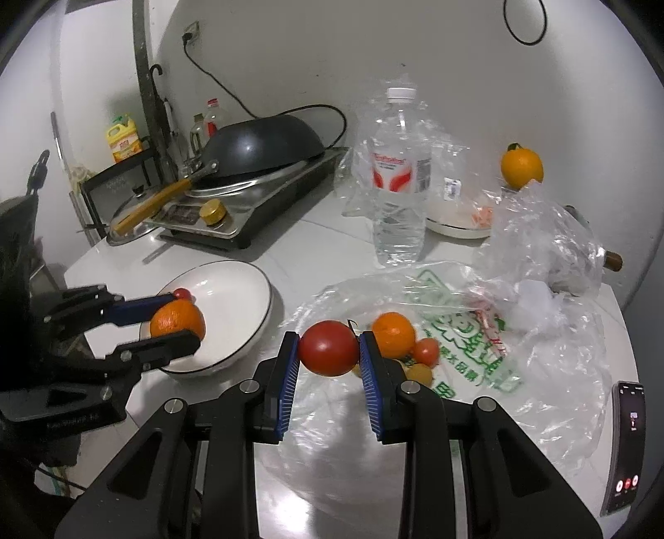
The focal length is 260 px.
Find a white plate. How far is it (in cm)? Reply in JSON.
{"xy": [231, 292], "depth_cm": 31.7}
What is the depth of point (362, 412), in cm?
19.1
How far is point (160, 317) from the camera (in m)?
0.138
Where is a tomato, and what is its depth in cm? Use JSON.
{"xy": [328, 348], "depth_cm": 10.9}
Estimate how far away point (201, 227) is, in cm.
35.8
